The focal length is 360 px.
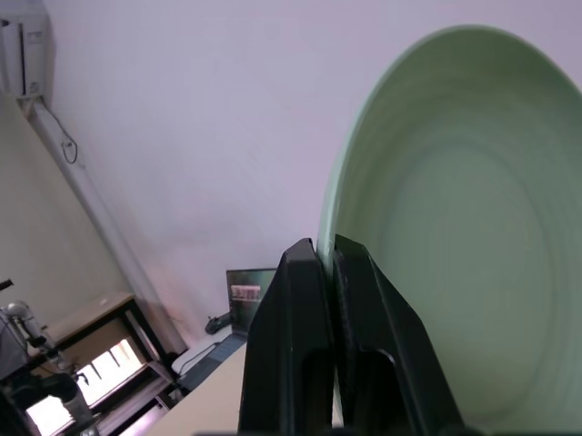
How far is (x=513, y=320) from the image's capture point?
150mm

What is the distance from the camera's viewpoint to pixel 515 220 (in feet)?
0.52

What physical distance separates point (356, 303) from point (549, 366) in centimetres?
13.6

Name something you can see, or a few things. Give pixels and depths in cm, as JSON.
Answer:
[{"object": "green plate", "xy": [473, 227], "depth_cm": 14.6}]

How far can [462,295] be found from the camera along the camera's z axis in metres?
0.14

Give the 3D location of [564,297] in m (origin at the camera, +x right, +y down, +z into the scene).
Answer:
(0.125, 0.035, 0.160)

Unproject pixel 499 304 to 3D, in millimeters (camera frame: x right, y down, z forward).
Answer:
(88, 36, 148)

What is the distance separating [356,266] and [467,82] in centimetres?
10.4

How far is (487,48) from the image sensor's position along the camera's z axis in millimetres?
129

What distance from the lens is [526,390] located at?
0.476 feet

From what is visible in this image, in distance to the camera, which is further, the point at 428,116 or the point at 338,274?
the point at 428,116

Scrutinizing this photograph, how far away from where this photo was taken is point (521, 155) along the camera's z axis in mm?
159

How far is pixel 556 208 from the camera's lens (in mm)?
164

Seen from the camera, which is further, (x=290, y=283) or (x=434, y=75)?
(x=434, y=75)

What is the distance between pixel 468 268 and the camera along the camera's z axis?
142mm

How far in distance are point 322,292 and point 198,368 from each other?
1067 millimetres

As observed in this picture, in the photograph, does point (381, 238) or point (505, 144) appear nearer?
point (381, 238)

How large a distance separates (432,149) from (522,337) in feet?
0.29
